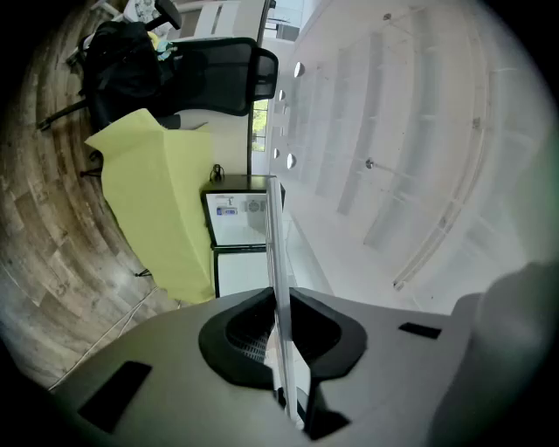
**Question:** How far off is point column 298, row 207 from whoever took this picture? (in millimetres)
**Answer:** 3767

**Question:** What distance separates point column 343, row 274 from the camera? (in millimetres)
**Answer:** 2022

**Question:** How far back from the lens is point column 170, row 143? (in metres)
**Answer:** 0.348

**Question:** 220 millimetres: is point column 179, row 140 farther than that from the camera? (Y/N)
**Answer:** Y

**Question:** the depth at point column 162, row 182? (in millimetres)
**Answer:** 379

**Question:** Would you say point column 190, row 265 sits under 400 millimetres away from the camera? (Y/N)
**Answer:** N

